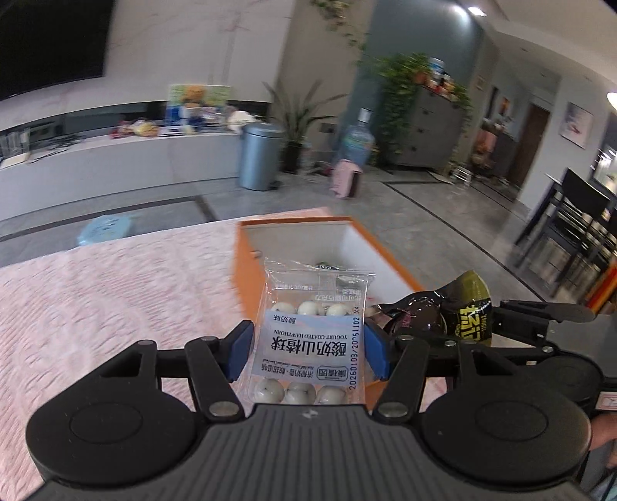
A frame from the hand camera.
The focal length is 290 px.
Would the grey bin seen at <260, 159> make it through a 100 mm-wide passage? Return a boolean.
false
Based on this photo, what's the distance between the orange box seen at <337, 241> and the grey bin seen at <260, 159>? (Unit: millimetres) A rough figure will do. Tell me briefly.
Roughly 1285 mm in a straight line.
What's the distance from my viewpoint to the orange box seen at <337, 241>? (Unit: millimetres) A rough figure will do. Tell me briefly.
Around 531 mm.
